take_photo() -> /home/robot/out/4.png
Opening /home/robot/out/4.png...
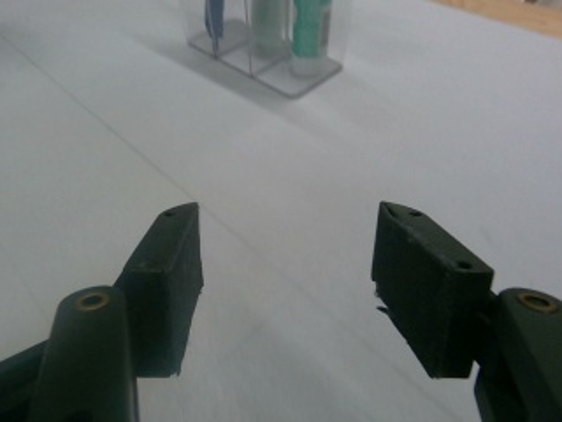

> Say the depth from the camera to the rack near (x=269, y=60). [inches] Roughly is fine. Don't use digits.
ten inches
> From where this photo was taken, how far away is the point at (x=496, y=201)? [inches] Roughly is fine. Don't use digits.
eight inches
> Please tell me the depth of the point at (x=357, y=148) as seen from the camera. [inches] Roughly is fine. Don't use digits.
nine inches
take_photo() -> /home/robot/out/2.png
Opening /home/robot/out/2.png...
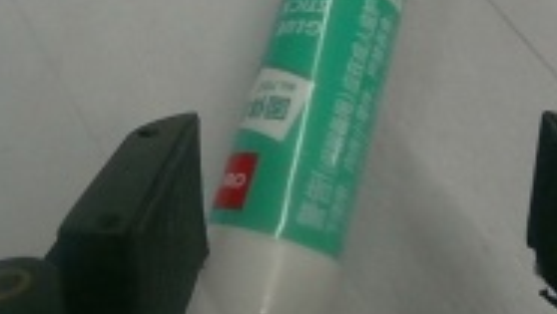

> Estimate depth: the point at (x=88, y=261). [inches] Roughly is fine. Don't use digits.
three inches
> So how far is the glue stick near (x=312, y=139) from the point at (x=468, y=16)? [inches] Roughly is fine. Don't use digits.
two inches
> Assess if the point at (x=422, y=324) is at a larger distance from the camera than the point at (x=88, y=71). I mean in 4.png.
no
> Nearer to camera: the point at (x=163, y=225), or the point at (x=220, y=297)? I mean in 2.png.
the point at (x=163, y=225)
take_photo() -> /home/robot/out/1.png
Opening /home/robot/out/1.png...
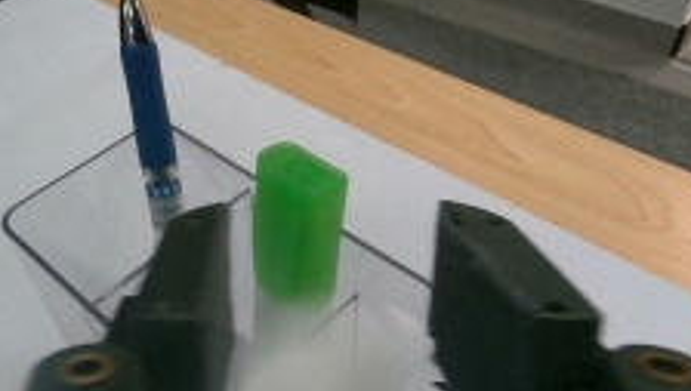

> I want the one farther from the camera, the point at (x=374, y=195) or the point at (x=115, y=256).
the point at (x=374, y=195)
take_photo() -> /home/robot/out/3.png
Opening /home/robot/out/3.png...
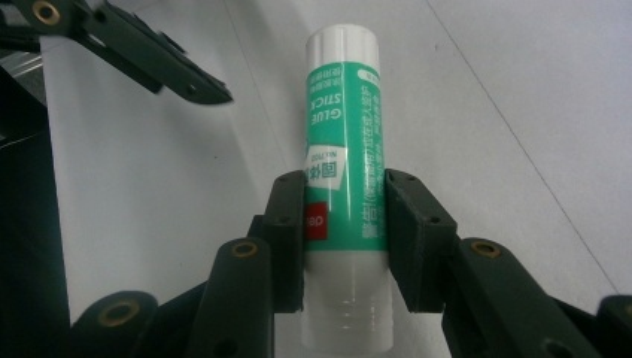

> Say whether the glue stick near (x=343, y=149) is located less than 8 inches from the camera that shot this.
yes
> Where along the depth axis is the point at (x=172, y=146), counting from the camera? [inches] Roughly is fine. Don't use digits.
six inches
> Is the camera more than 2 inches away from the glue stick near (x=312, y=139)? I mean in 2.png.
yes
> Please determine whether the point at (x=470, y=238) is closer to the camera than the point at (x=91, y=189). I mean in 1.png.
yes
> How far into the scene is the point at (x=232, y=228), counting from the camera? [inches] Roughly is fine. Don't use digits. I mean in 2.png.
four inches
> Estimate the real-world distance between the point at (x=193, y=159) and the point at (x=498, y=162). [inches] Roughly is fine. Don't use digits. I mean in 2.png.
three inches
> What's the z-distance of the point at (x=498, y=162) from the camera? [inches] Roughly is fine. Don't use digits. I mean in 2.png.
five inches
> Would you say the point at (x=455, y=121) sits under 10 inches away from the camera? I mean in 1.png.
no
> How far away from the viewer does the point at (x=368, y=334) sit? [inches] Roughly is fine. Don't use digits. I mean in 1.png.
seven inches
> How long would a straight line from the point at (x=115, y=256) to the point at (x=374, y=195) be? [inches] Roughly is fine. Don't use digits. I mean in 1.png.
six inches
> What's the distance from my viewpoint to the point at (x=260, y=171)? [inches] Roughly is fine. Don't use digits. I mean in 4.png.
nine inches
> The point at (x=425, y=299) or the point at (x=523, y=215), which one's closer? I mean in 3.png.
the point at (x=425, y=299)
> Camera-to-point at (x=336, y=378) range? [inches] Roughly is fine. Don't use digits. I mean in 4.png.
six inches
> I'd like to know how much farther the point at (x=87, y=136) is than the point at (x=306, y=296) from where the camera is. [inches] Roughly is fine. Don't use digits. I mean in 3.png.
three inches
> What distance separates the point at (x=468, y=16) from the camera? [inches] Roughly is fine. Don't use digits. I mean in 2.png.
six inches
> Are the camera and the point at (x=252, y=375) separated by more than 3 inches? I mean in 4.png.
yes
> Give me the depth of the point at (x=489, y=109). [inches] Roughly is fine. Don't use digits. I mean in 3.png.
five inches
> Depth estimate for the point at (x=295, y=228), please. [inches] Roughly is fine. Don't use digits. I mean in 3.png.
three inches
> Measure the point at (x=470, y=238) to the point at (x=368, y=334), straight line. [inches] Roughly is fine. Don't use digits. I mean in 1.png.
four inches
